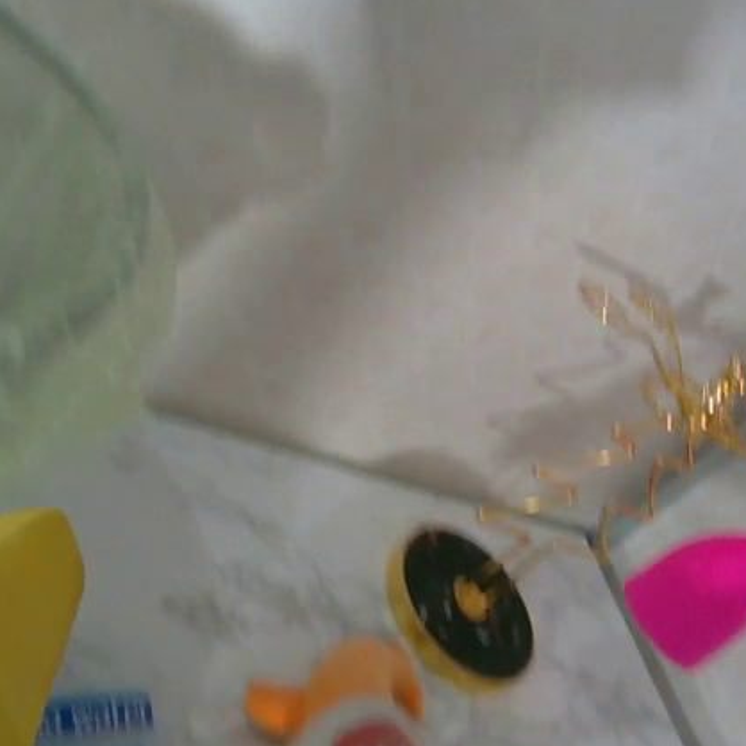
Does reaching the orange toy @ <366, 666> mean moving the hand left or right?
Left

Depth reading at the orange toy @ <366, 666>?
About 45.0 cm

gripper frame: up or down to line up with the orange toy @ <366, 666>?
Down

